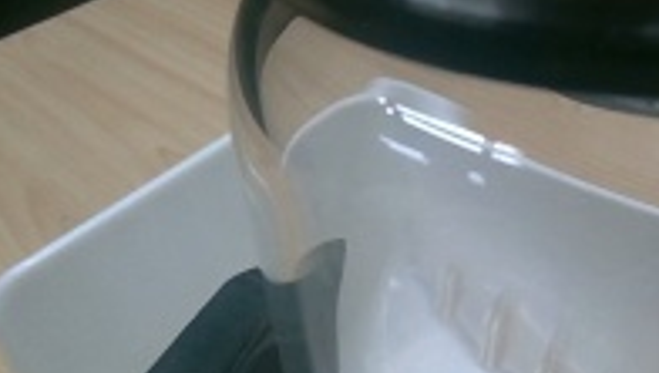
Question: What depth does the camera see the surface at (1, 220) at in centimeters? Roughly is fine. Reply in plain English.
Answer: From the lens, the surface at (1, 220) is about 35 cm away.

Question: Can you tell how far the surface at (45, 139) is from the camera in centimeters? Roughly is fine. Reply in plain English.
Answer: The distance from the camera to the surface at (45, 139) is 39 cm.

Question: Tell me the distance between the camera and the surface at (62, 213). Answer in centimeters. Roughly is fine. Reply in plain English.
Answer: The surface at (62, 213) is at a depth of 34 cm.

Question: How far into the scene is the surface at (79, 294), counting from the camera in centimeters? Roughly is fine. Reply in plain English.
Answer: In this image, the depth of the surface at (79, 294) is roughly 19 cm.

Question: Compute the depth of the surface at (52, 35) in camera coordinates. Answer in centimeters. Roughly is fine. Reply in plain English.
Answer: Looking through the camera, the surface at (52, 35) is about 47 cm away.

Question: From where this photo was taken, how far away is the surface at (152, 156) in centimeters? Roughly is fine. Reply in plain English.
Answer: Looking through the camera, the surface at (152, 156) is about 37 cm away.

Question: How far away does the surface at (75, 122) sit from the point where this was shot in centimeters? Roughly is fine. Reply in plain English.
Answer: Measured from the camera, the surface at (75, 122) is 40 cm away.

